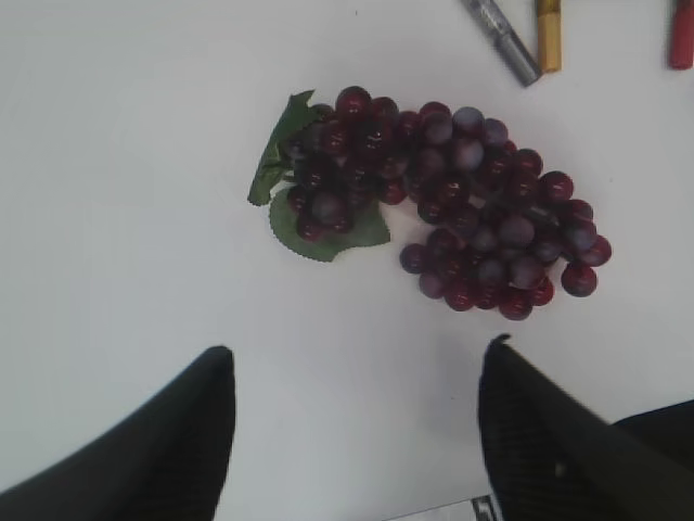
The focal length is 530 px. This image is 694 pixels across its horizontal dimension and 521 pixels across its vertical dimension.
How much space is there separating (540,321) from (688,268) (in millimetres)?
88

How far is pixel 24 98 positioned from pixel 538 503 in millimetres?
402

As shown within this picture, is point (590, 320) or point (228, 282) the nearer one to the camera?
point (590, 320)

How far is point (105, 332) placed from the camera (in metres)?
0.360

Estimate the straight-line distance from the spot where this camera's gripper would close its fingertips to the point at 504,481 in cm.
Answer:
3.6

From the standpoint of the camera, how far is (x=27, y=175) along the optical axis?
0.367 m

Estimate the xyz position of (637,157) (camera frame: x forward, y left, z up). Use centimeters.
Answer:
(31.4, -16.9, 5.0)

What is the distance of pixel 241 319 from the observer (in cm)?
34.7

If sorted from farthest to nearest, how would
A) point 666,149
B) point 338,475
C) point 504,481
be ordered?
1. point 338,475
2. point 666,149
3. point 504,481

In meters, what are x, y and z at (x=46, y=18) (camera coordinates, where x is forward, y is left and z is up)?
(0.366, 0.205, 0.152)

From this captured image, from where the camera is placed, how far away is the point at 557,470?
0.263ft

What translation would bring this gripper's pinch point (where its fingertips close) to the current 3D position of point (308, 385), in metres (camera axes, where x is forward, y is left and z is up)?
(0.222, 0.027, -0.060)

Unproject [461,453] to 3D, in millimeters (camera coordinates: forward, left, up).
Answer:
(332, -71, -130)

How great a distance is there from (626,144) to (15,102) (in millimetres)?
396

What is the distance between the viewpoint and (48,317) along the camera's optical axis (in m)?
0.366

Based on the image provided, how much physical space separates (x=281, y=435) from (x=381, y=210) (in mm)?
159

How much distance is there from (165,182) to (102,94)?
2.93 inches

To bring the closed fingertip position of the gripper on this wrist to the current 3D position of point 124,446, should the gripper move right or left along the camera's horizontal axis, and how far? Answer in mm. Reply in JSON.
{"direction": "left", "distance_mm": 35}

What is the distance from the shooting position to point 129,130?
356 mm

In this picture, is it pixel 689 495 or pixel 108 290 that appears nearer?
pixel 689 495

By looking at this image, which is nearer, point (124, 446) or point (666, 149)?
point (124, 446)

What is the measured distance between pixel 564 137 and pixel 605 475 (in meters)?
0.282

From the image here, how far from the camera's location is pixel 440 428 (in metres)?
0.333

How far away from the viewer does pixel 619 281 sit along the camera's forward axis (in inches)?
12.44

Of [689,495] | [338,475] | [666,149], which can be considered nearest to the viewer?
[689,495]

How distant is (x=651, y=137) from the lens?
12.32 inches

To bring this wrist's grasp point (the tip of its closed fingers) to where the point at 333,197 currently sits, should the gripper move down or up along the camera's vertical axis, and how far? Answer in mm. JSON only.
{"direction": "up", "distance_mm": 57}
